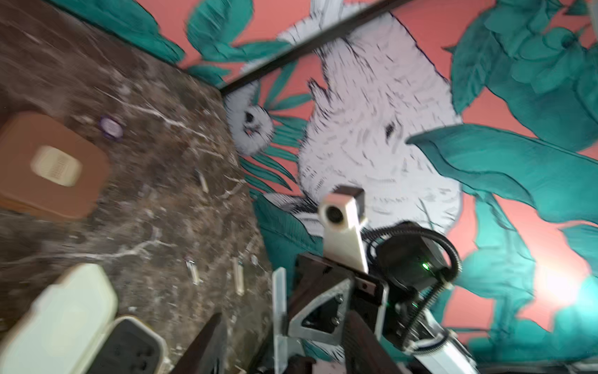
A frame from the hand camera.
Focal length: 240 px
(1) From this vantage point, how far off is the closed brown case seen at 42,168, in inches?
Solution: 10.0in
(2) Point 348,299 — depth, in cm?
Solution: 23.6cm
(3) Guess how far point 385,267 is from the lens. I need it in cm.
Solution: 29.5cm
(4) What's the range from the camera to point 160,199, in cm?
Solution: 43.2cm
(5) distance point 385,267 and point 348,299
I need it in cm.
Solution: 8.3cm
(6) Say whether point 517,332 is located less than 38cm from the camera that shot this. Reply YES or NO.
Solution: NO
